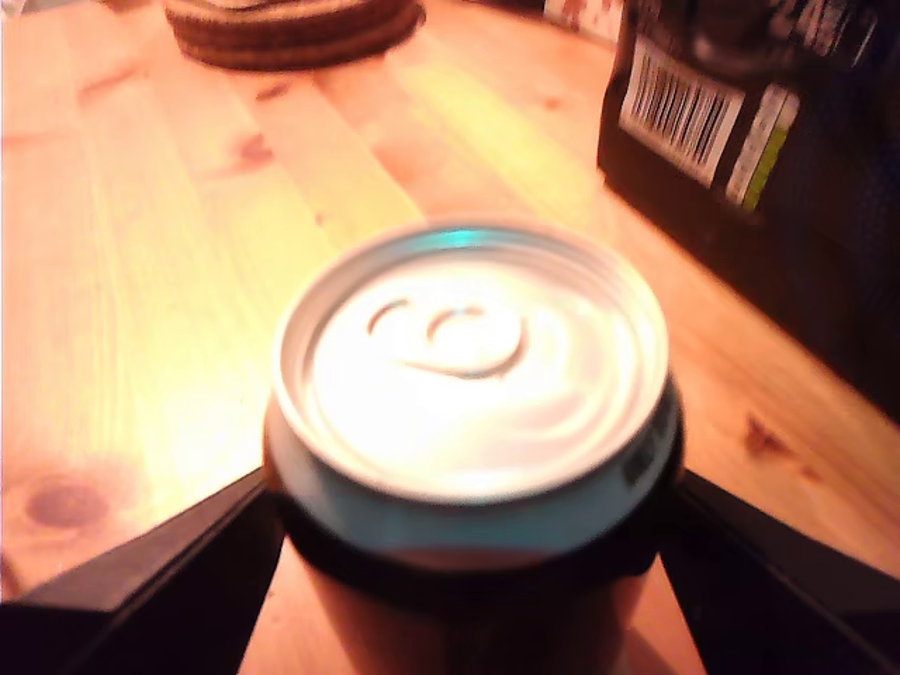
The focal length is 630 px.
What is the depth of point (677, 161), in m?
0.260
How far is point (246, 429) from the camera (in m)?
0.220
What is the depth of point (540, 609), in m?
0.086
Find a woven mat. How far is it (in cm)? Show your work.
Position in the image: (288, 27)
Endpoints: (175, 35), (409, 35)
Size in the image = 409 − 175 = 234 px
Actual size ≈ 16.6 cm
Depth = focal length × actual size ÷ size in the image = 630 × 16.6 ÷ 234 = 44.7 cm
